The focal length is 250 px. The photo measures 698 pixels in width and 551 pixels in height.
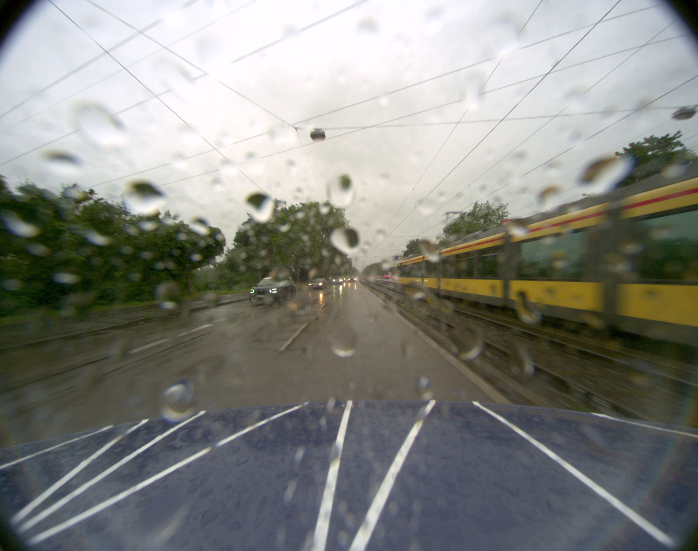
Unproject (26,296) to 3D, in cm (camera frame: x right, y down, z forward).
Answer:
(-1867, 103, 1413)

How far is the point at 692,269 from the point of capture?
3.87 m

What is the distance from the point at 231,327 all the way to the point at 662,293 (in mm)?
10555

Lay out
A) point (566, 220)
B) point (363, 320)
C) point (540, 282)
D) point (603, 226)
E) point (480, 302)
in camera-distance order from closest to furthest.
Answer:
point (603, 226), point (566, 220), point (540, 282), point (363, 320), point (480, 302)

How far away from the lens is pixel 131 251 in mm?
14762

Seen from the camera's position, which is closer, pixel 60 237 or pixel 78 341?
pixel 78 341

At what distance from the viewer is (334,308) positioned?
12498 mm

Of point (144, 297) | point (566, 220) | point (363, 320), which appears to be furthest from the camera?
point (144, 297)

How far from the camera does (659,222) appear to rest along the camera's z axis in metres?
4.31

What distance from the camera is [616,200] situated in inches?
206

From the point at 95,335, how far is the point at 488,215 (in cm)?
5044

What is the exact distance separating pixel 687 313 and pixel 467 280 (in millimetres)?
7494

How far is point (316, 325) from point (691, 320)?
8.02 m

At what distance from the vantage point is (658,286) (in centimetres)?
433

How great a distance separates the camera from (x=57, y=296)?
1492cm

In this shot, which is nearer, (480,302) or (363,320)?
(363,320)

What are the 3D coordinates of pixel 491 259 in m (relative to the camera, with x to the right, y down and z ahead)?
(5.40, -0.71, 9.40)

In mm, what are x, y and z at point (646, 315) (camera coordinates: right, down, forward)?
(5365, 684, 4433)

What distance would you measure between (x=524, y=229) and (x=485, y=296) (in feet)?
9.83

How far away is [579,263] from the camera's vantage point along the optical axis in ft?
18.8

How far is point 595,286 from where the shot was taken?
5402mm

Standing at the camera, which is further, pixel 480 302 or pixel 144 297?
pixel 144 297

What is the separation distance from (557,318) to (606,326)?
1.27m
